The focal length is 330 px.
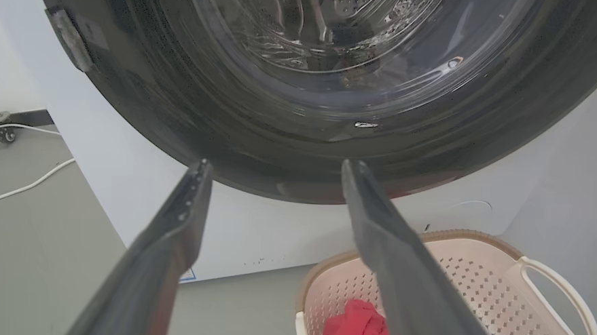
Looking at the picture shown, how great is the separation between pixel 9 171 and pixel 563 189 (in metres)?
1.32

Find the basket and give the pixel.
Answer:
[482, 282]

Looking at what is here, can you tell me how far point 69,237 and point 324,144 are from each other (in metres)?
0.63

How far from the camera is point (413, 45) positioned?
356 millimetres

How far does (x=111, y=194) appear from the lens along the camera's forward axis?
0.40 m

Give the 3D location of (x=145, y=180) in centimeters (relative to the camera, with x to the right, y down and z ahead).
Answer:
(-18.3, 1.6, 38.9)

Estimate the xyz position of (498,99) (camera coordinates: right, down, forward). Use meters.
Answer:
(0.200, -0.068, 0.334)

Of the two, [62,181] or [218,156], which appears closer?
[218,156]

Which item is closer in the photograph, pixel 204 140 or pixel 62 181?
pixel 204 140

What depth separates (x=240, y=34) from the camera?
0.30m

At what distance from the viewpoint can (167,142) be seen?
12.16 inches

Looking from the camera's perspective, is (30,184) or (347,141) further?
(30,184)

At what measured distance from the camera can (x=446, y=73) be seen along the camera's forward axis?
1.126 ft

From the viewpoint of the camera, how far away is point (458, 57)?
336 mm

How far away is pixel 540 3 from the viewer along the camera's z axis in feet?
0.93

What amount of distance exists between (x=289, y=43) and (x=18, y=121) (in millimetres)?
1062

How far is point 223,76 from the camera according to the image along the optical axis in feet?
0.98

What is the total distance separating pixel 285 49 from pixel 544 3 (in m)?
0.23
